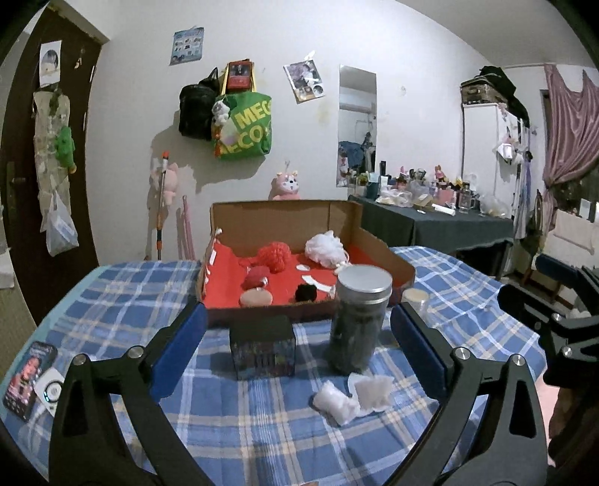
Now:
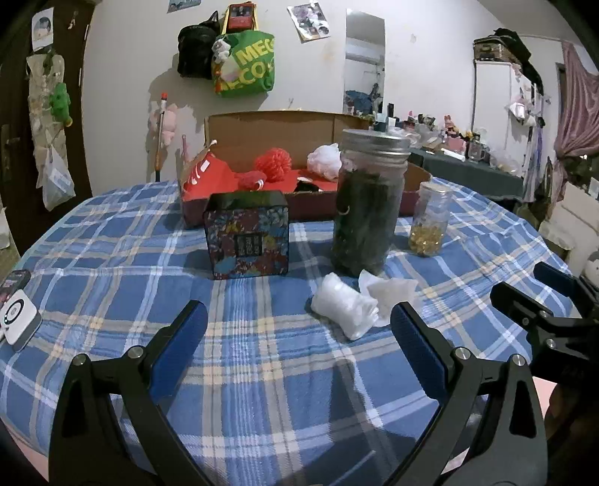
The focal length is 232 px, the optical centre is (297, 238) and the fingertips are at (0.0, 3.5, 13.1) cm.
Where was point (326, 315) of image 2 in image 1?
[323, 409]
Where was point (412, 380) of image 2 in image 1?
[386, 448]
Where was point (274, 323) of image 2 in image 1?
[287, 416]
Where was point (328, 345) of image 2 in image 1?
[325, 429]
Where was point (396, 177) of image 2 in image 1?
[379, 309]
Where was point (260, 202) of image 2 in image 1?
[272, 329]
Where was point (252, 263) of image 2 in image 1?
[267, 370]
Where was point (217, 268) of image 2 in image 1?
[240, 374]
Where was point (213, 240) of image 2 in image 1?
[238, 358]
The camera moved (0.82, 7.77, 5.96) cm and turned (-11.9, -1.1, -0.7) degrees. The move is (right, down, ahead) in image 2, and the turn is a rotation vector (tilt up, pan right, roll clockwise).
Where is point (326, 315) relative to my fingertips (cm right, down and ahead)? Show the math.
In image 1: (323, 409)
Lens distortion: too large to triangulate
Depth: about 16.1 cm
Right of the camera: about 2.1 cm
Down from the camera: about 5.6 cm
Offset = (right, down, depth) - fingertips = (2.1, 5.6, 16.1) - (0.0, 3.5, 13.1) = (2.1, 2.1, 3.0) cm
Would closing now pinch that exact spot? no
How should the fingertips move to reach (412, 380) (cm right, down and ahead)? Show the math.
In image 1: (386, 448)
Lens distortion: too large to triangulate
Depth: about 11.4 cm
Right of the camera: about 7.4 cm
Down from the camera: about 9.1 cm
Offset = (right, down, depth) - fingertips = (7.4, 9.1, 11.4) - (0.0, 3.5, 13.1) = (7.4, 5.6, -1.7) cm
Would closing now pinch that exact spot? no
